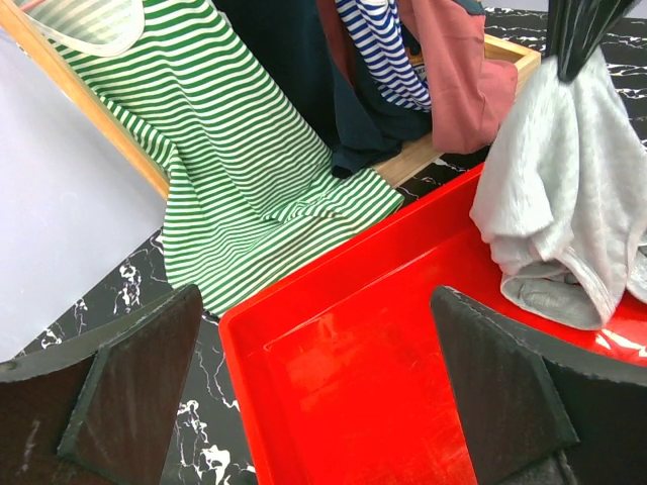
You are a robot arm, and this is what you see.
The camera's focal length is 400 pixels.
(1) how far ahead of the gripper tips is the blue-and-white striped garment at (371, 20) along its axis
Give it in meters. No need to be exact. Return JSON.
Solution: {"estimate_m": 0.29}
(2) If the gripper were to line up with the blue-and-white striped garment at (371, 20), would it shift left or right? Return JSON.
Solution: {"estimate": "right"}
